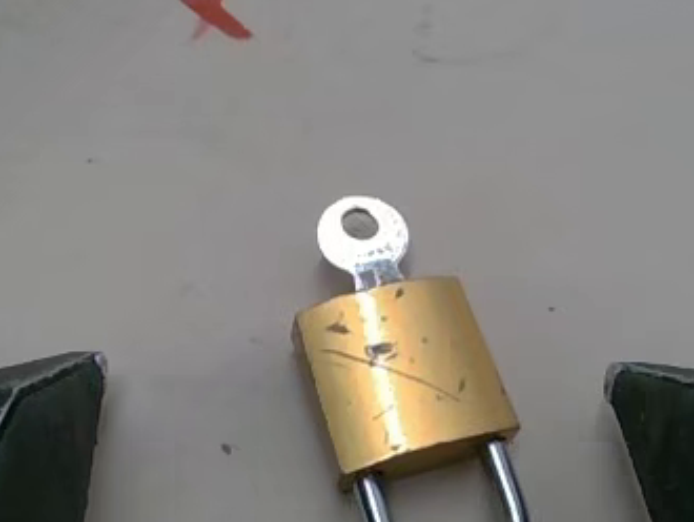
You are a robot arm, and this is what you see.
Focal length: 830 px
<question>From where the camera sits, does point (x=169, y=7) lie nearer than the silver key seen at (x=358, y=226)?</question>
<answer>No.</answer>
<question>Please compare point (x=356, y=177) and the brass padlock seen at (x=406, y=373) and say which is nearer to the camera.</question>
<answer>The brass padlock seen at (x=406, y=373), it seems.</answer>
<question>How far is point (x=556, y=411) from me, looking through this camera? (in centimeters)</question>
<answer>10.4cm, roughly.</answer>
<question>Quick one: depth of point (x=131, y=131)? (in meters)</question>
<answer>It's roughly 0.126m from the lens.</answer>
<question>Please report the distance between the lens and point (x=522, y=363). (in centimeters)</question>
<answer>The depth is 10.7cm.</answer>
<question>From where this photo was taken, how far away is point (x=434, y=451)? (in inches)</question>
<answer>About 3.8in from the camera.</answer>
